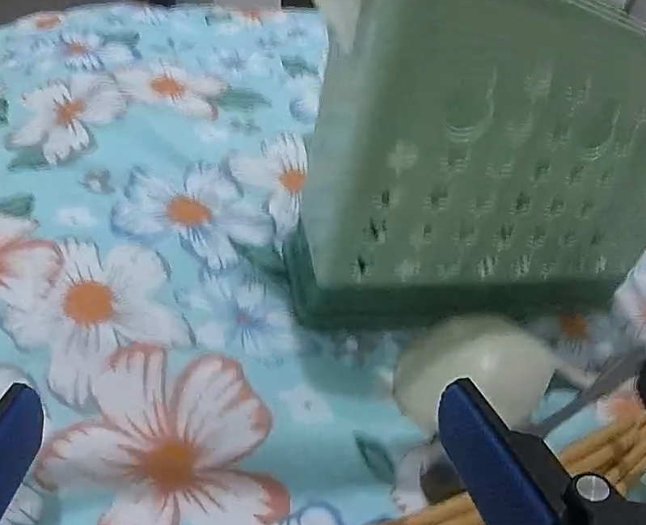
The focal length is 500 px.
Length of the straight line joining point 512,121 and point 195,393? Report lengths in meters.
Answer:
about 0.128 m
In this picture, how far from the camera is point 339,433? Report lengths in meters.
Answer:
about 0.150 m
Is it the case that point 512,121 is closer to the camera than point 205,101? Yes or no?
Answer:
yes
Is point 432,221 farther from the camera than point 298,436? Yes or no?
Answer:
yes
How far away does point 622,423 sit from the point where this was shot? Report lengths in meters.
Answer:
about 0.184 m
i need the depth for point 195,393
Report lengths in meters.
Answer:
about 0.141 m
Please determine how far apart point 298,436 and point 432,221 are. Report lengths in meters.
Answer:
about 0.085 m
